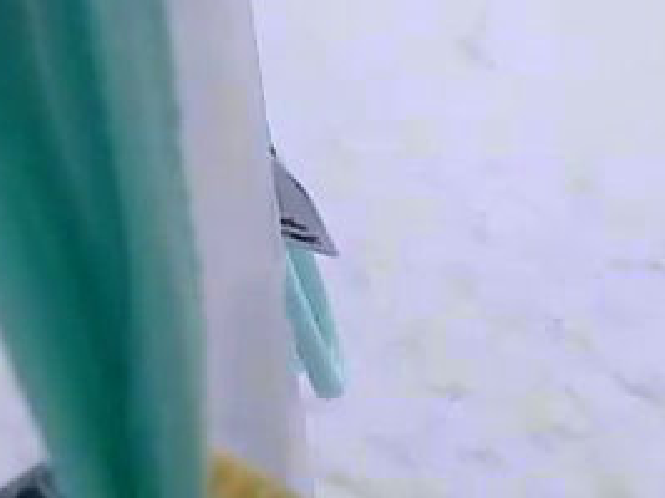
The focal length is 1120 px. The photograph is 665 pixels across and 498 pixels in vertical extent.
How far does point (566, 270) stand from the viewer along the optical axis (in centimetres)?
37.2

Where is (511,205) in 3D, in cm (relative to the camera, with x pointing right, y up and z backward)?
(6.2, 1.5, -39.9)

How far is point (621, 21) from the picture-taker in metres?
0.490

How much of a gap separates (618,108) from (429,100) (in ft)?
0.231

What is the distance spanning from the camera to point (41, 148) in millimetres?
102

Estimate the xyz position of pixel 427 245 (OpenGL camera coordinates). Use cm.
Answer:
(3.2, 0.1, -38.5)

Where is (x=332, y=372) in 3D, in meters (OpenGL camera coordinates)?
(0.000, -0.036, -0.334)

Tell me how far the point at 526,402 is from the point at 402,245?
0.259 ft

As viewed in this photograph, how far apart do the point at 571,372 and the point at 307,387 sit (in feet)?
0.252

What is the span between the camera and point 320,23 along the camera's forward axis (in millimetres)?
502

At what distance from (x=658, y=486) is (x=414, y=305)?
0.306ft

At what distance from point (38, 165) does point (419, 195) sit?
1.018 feet

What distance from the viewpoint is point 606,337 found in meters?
0.348

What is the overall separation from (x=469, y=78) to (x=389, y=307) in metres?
0.139

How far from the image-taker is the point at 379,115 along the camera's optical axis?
44.6cm

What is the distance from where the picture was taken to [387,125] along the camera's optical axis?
0.440 m

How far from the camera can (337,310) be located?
0.362 m

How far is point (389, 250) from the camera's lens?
38.4cm
